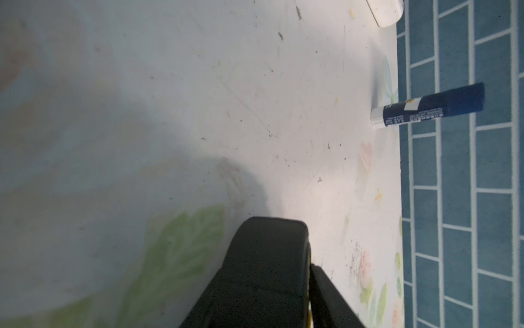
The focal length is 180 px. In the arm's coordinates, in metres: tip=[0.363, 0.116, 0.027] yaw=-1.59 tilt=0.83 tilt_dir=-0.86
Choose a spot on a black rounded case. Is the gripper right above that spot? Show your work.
Black rounded case: pixel (264, 269)
Where the gripper would land: (246, 263)
Offset right in the picture: about -0.013 m, ignoring height (the point only appears right of the landing spot because of the viewpoint)
Offset up in the picture: about 0.012 m, ignoring height (the point only appears below the landing spot because of the viewpoint)
Picture right, in the arm's axes = (cos(yaw), sin(yaw)) = (cos(-1.59), sin(-1.59)) = (-0.019, -1.000)
Picture up, in the arm's axes = (-sin(yaw), cos(yaw)) = (1.000, -0.019)
Move = offset right * picture right + offset up * picture up = -0.013 * (-0.019, -1.000) + 0.012 * (1.000, -0.019) = (0.012, 0.013) m
Goal = tip + move = (0.363, 0.116) + (0.012, 0.013) = (0.375, 0.129) m
Length of the move = sqrt(0.012^2 + 0.013^2) = 0.018 m
Lined up (within 0.02 m)? 0.018 < 0.02, so yes
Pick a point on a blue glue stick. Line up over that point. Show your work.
Blue glue stick: pixel (425, 106)
Where the gripper would land: (246, 263)
Offset right in the picture: about 0.200 m
Offset up in the picture: about 0.124 m
Picture right, in the arm's axes = (cos(yaw), sin(yaw)) = (cos(-1.59), sin(-1.59)) = (-0.019, -1.000)
Picture up, in the arm's axes = (-sin(yaw), cos(yaw)) = (1.000, -0.019)
Move = offset right * picture right + offset up * picture up = 0.200 * (-0.019, -1.000) + 0.124 * (1.000, -0.019) = (0.120, -0.202) m
Goal = tip + move = (0.363, 0.116) + (0.120, -0.202) = (0.483, -0.086) m
Length of the move = sqrt(0.120^2 + (-0.202)^2) = 0.235 m
Lined up before the move (within 0.02 m)? 0.235 >= 0.02, so no
